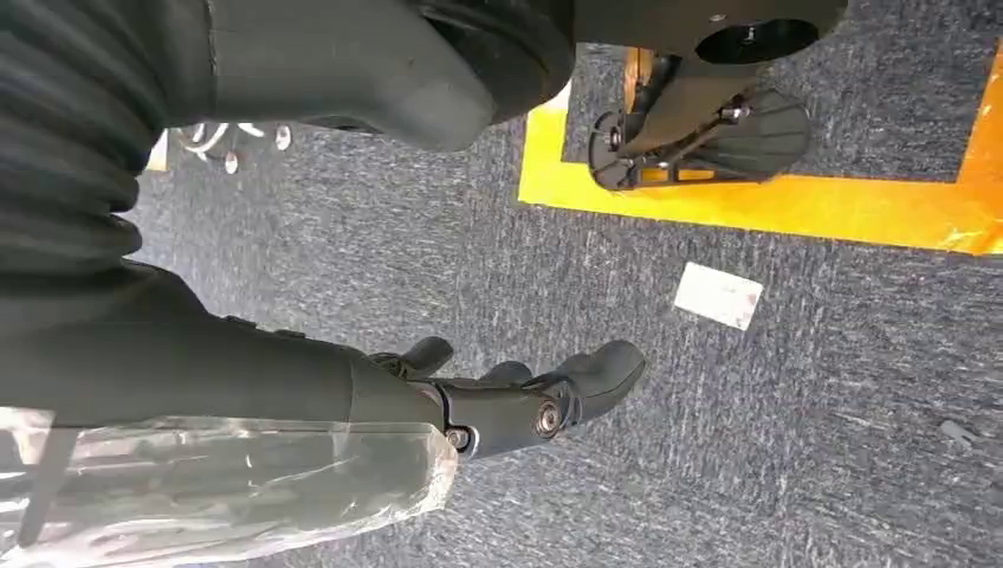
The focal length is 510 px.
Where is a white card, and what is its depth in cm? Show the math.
Pixel: (716, 295)
Endpoints: (680, 282), (755, 308)
Size in pixels = √((755 - 680)² + (308 - 282)²) = 79 px
Physical size ≈ 8.3 cm
Depth = focal length × physical size / size in pixels = 510 × 8.3 / 79 = 53.6 cm
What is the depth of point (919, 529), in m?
0.484
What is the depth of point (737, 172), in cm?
53.2
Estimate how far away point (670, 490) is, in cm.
61.7
